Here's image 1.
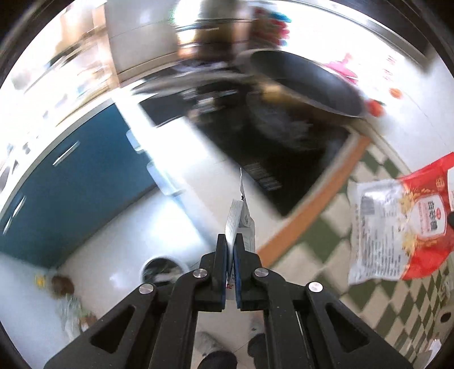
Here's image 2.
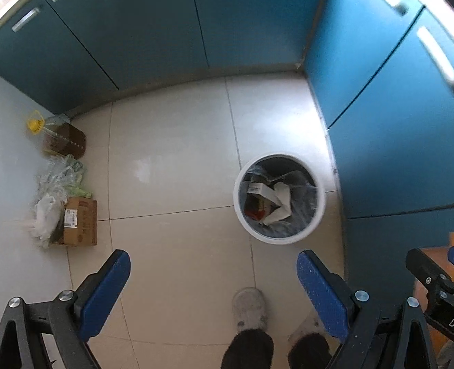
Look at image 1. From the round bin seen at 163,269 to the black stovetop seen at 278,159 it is 746 mm.
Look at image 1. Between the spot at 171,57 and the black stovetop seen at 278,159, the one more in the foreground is the black stovetop seen at 278,159.
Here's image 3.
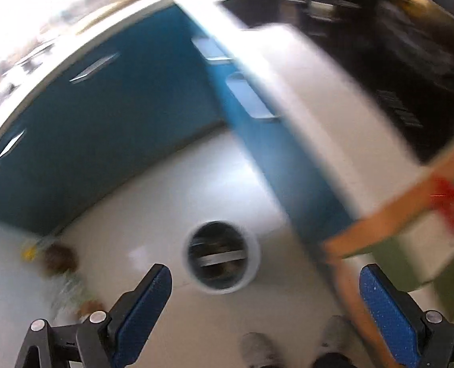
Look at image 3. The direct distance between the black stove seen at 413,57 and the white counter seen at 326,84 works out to 192 mm.
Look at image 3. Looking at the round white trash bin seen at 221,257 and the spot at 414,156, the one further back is the round white trash bin seen at 221,257.
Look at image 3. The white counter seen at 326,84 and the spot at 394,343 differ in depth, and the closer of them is the spot at 394,343.
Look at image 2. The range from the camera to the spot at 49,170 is 632 mm.
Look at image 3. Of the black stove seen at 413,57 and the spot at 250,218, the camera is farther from the spot at 250,218.
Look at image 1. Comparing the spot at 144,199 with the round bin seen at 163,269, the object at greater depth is the spot at 144,199.
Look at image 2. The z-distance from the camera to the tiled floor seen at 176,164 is 797 mm.
